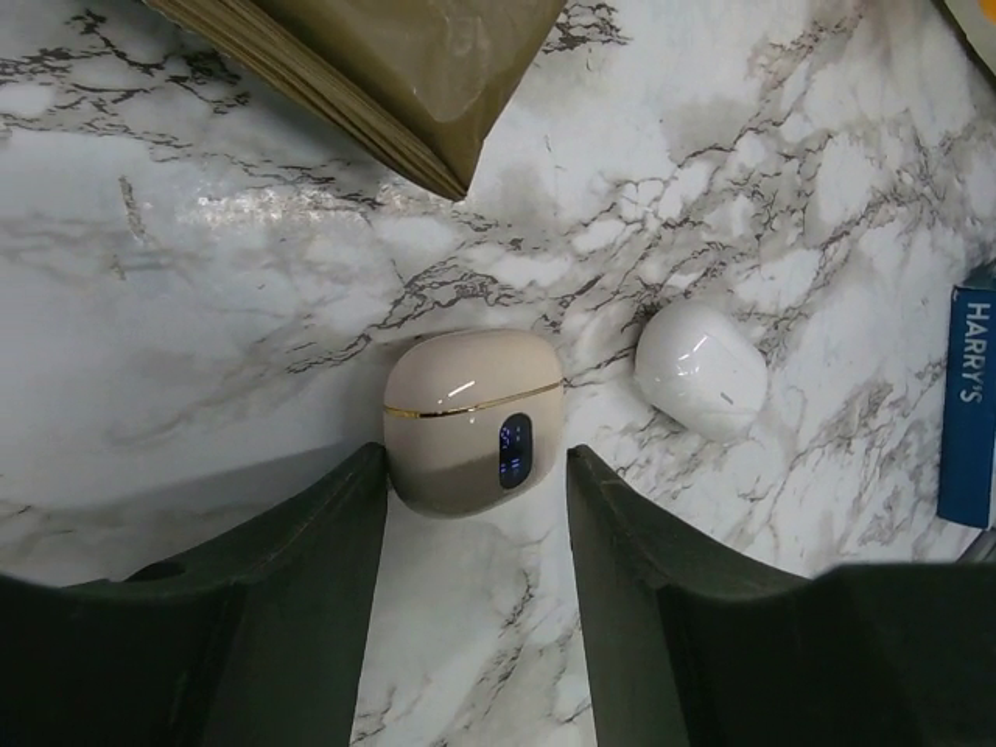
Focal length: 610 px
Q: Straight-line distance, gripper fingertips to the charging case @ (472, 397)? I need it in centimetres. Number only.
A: 1.8
